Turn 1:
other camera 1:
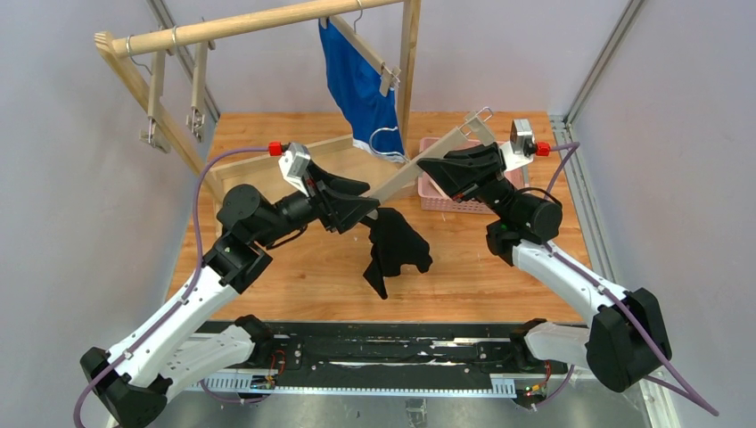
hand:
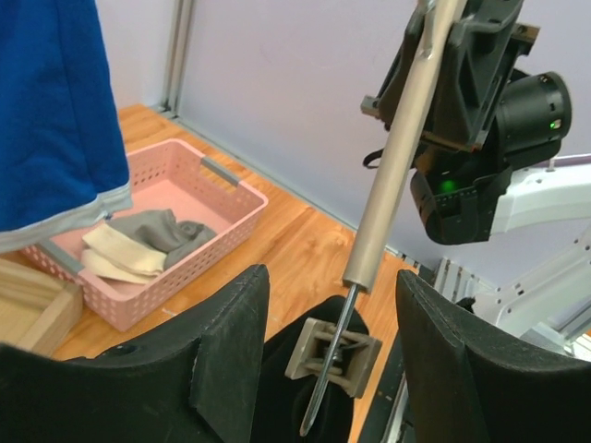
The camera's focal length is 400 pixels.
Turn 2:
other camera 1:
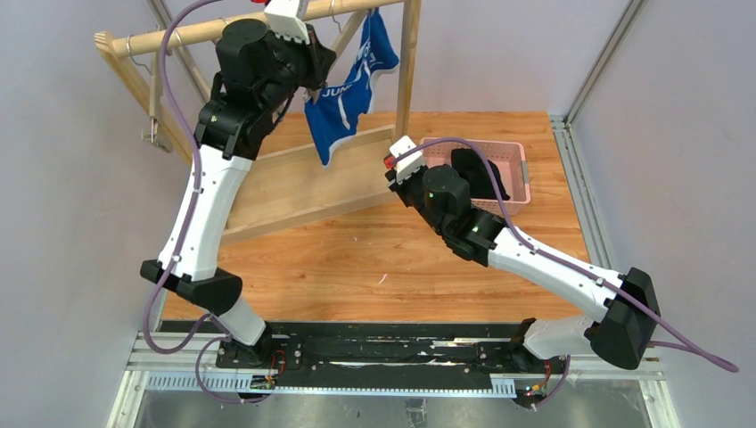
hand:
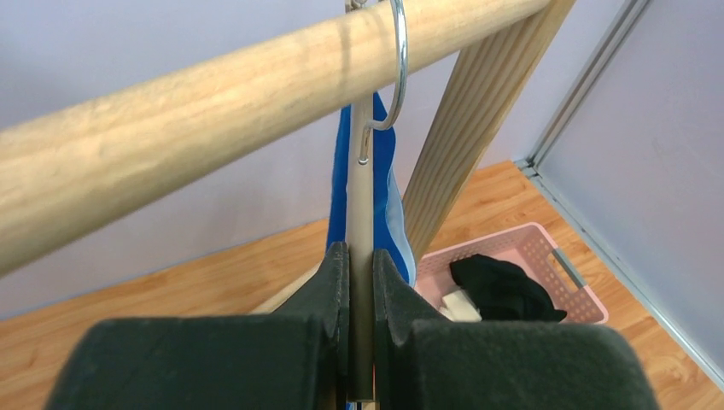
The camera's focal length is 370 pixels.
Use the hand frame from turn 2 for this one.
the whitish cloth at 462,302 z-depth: 63.4 cm
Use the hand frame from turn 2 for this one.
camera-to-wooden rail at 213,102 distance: 9.2 cm
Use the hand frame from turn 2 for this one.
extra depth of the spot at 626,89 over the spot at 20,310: 13.2 cm
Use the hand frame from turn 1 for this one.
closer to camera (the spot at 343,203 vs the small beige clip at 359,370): the small beige clip at 359,370
